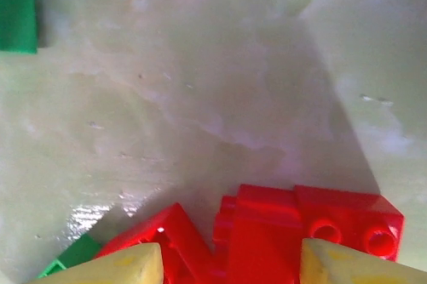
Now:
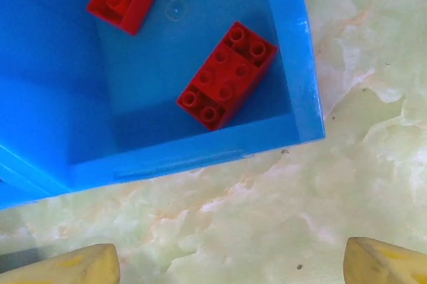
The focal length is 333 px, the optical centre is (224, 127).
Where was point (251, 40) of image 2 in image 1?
out of view
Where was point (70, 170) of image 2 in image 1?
out of view
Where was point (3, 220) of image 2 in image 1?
out of view
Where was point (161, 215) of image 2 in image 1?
out of view
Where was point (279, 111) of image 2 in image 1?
out of view
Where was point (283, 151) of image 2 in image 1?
out of view
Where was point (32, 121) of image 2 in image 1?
out of view
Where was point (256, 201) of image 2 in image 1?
out of view
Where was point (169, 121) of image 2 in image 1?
out of view
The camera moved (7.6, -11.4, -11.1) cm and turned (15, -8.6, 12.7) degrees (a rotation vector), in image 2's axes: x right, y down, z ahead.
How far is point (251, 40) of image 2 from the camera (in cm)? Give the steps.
In image 1: out of view, so can't triangulate
Estimated depth: about 20.3 cm
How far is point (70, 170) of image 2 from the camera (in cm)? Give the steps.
In image 1: out of view, so can't triangulate
Estimated depth: about 18.6 cm
